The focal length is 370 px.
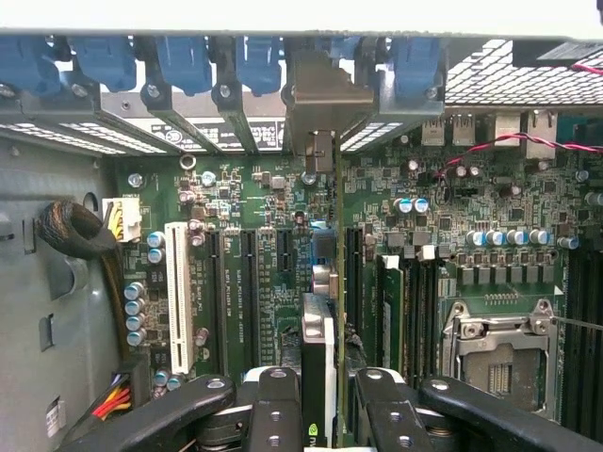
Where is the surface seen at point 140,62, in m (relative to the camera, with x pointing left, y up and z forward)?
(0.044, 0.047, 0.102)

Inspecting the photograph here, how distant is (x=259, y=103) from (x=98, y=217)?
0.363ft

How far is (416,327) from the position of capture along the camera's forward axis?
0.227 m

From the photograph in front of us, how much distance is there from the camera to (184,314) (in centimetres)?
21.1

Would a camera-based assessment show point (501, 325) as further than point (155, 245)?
Yes

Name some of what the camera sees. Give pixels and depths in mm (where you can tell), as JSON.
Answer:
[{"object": "gpu", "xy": [318, 329]}, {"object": "CPU socket", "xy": [499, 363], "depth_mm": 233}, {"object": "motherboard", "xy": [253, 189], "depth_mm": 218}]

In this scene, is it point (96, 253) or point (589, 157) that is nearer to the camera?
point (96, 253)

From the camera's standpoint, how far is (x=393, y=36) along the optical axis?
71mm

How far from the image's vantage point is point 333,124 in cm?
12.0

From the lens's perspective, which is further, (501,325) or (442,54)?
(501,325)

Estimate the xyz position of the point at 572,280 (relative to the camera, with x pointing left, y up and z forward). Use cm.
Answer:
(-17.3, -3.2, 23.3)

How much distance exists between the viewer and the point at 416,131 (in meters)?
0.210

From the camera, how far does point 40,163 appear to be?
15.5cm

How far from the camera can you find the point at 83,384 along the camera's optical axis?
0.606 feet

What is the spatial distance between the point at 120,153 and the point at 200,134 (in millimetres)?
72

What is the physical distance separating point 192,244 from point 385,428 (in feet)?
0.501

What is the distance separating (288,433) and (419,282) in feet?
0.541

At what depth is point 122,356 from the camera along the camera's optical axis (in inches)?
8.65
